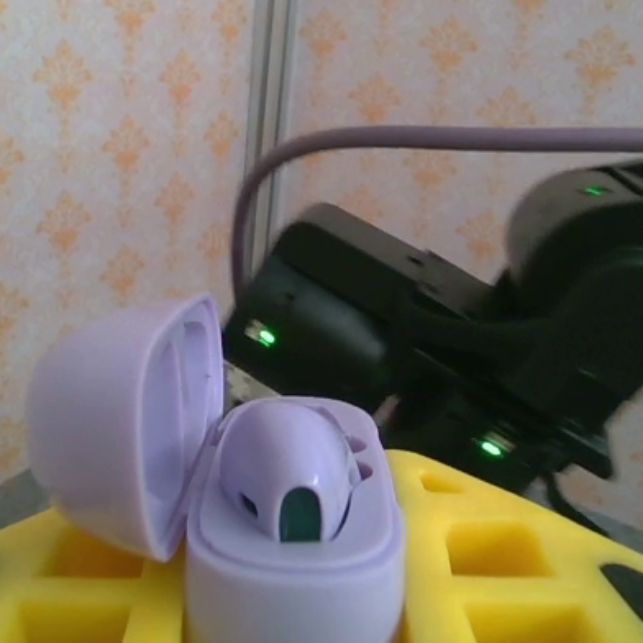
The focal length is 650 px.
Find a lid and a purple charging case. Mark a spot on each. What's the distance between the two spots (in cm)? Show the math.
Lid: pixel (127, 396), depth ≈ 5.4 cm
Purple charging case: pixel (138, 461), depth ≈ 5.3 cm
Offset in the image plane ≈ 0.5 cm
Depth offset = 5.4 - 5.3 = 0.1 cm
Straight-line distance = √(offset in the image plane² + depth offset²) = √(0.5² + 0.1²) = 0.5 cm
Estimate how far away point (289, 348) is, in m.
0.221
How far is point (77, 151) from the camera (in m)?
0.553
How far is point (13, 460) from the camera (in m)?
0.569
